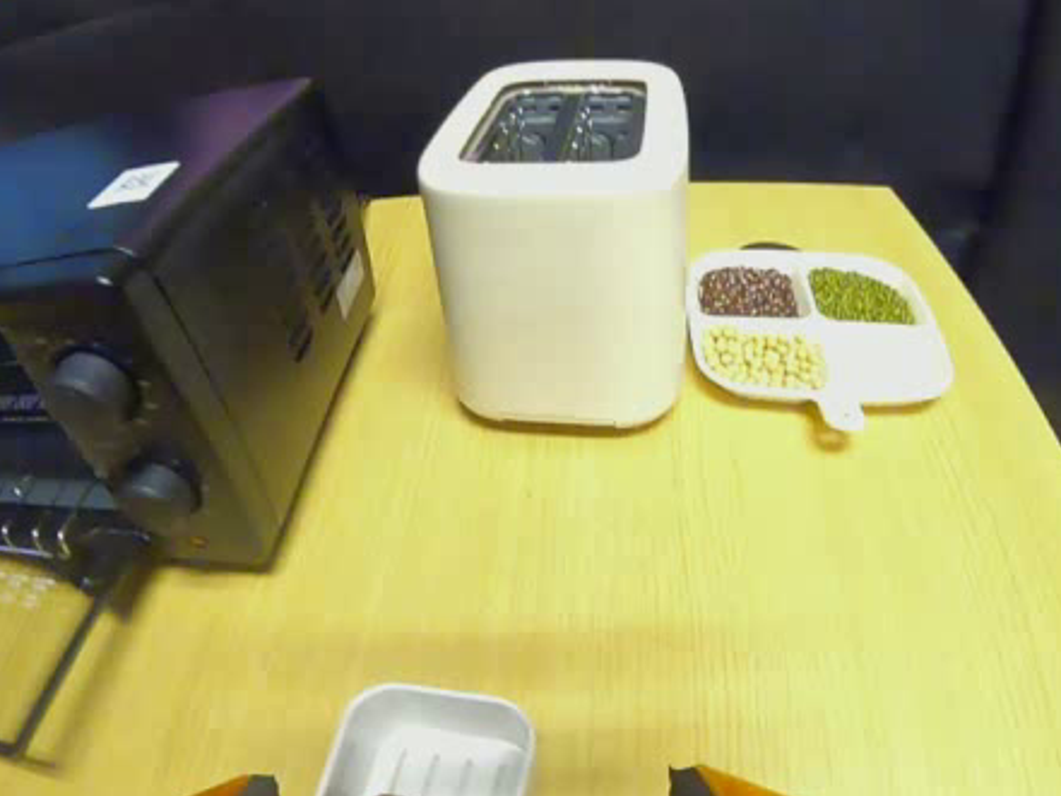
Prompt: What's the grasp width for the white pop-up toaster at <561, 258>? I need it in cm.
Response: 11.6 centimetres

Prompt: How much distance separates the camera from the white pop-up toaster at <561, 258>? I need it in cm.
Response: 33.5 centimetres

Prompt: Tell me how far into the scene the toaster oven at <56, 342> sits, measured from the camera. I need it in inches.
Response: 10.6 inches

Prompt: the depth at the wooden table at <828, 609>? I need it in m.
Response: 0.304 metres

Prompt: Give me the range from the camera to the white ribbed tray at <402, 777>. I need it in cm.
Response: 26.9 centimetres

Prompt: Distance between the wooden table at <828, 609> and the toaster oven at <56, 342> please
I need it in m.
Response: 0.335 metres

